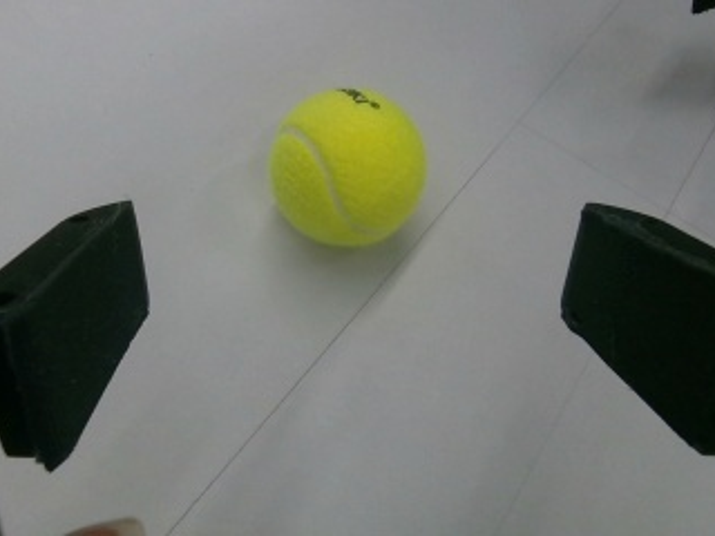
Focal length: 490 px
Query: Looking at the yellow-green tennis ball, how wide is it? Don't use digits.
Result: Six centimetres.
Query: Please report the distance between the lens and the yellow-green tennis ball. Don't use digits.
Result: Eighteen centimetres.
